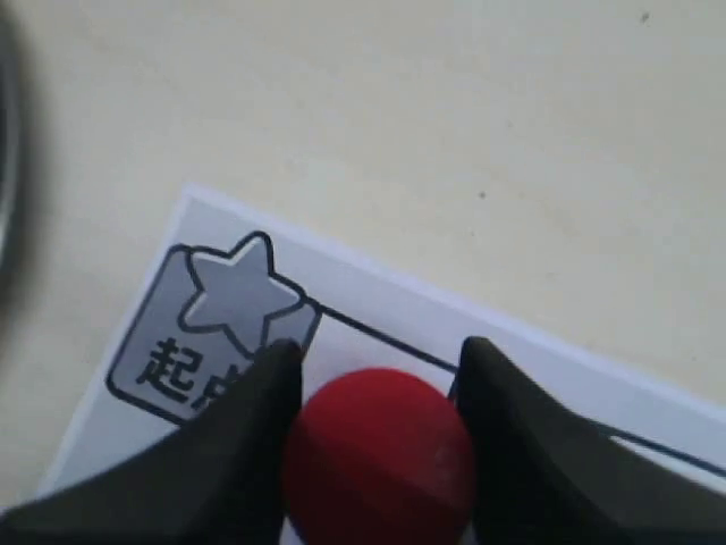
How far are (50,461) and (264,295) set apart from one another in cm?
8.0

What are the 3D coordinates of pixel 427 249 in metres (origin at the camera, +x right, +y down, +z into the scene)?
(0.021, 0.000, 0.180)

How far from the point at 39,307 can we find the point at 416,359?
0.121 metres

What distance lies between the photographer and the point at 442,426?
10.0cm

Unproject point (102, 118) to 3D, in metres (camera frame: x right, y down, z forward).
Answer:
(-0.088, -0.045, 0.191)

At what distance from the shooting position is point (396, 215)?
0.597ft

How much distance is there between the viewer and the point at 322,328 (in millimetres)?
176

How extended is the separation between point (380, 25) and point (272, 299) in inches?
3.99

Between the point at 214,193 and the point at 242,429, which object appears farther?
the point at 214,193

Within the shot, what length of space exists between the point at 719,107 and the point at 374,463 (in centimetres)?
16.9

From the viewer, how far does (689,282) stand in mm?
176

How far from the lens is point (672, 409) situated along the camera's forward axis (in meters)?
0.169

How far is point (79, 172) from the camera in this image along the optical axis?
188 mm

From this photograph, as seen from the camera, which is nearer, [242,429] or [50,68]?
[242,429]

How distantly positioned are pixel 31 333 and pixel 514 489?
15.9 cm

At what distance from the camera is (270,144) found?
0.616 feet

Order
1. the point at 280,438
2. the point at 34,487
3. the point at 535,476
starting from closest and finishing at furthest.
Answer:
the point at 535,476
the point at 280,438
the point at 34,487

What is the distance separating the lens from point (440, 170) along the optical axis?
0.605 ft

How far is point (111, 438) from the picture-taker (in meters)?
0.171

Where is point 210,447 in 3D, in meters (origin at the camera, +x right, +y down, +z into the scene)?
(-0.020, 0.026, 0.074)

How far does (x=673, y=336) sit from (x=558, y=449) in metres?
0.121

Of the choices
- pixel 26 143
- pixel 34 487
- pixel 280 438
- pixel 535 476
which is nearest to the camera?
pixel 535 476
